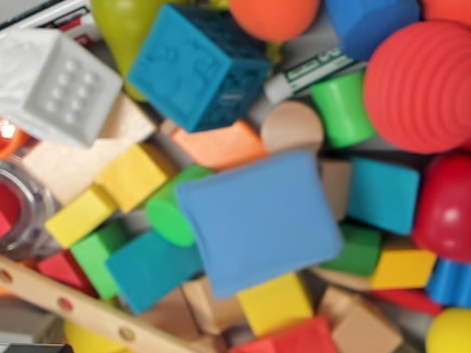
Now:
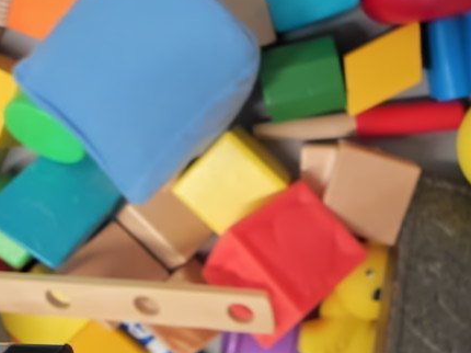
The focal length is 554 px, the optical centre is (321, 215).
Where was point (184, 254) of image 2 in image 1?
[218, 328]
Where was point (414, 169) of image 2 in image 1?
[398, 338]
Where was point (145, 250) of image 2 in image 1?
[190, 313]
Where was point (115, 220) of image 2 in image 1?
[179, 286]
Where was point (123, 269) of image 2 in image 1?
[171, 322]
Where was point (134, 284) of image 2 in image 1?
[188, 347]
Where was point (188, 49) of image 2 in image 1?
[299, 230]
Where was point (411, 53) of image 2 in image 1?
[425, 266]
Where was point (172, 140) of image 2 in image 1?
[261, 274]
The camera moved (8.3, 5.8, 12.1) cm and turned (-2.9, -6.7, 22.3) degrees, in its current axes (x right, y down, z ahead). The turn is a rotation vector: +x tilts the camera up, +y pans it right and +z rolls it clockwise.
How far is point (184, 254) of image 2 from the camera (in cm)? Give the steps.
In image 1: (218, 328)
Lens distortion: small
With the camera's turn undone = (218, 328) rotated by (2.9, 6.7, -22.3) degrees = (327, 316)
Disparity in x = 327 - 184 = 143 px
Pixels from centre = 327 - 321 = 6 px
Depth = (focal length * move right - pixels from centre * move ahead) / disparity = (554 * 8.3 - 6 * 12.1) / 143 = (4598.2 - 72.6) / 143 = 4525.6 / 143 = 31.6 cm
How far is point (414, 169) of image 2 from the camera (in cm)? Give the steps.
In image 1: (398, 338)
Lens distortion: small
With the camera's turn undone = (398, 338) rotated by (2.9, 6.7, -22.3) degrees = (500, 261)
Disparity in y = 261 - 169 = 92 px
Pixels from centre = 261 - 215 = 46 px
Depth = (focal length * move down - pixels from centre * move ahead) / disparity = (554 * 5.8 - 46 * 12.1) / 92 = (3213.2 - 556.6) / 92 = 2656.6 / 92 = 28.9 cm
